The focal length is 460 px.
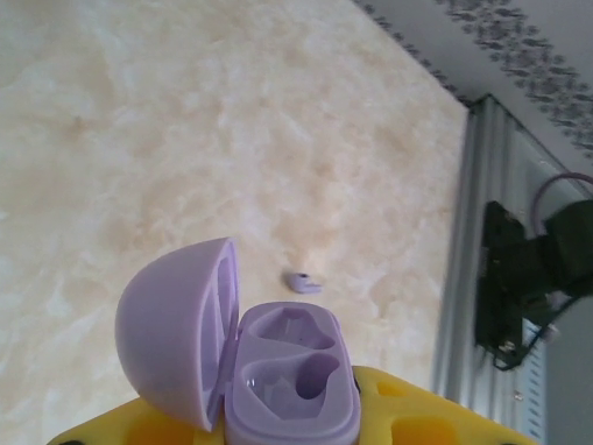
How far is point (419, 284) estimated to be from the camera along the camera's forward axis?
45.2 cm

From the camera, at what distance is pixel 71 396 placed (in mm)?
250

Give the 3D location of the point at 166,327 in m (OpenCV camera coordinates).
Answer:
(-0.018, 0.015, 0.063)

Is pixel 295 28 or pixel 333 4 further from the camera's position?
pixel 333 4

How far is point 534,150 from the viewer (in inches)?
28.50

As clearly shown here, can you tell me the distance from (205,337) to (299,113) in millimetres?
398

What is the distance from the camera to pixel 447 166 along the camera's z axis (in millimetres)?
563

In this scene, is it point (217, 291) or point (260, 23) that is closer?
point (217, 291)

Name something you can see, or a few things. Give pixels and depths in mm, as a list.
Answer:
- tabletop (96,119): 320 mm
- lilac charging case (293,404): 72 mm
- lilac earbud (304,283): 360 mm

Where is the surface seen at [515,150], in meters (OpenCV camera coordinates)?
(0.325, -0.106, 0.685)

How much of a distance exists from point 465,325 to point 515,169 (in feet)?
0.99

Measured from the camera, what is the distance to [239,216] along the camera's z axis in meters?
0.36

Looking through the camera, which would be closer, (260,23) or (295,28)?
(260,23)

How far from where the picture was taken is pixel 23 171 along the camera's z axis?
0.915ft

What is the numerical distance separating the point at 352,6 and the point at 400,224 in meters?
0.29

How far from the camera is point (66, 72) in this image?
0.32 m

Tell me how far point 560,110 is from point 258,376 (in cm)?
76.3

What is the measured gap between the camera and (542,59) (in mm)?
645
